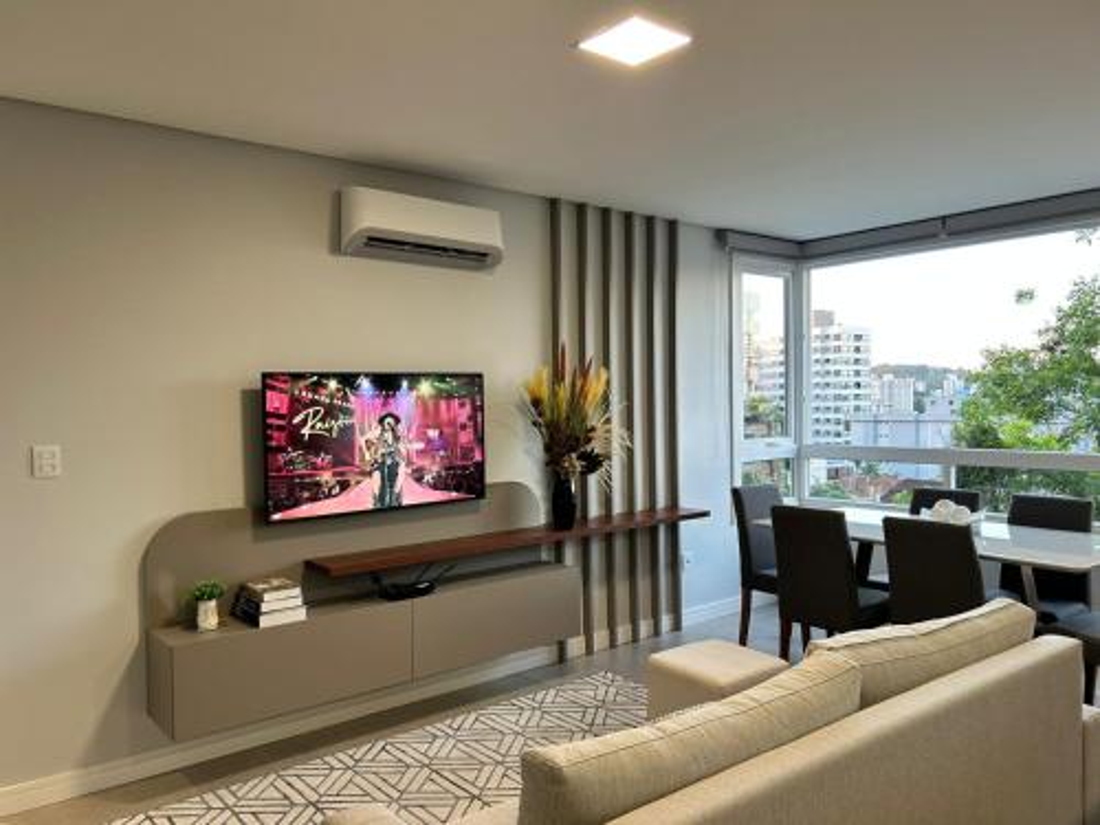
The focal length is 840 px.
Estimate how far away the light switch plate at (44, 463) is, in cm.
300.6
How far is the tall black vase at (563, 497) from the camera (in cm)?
426.6
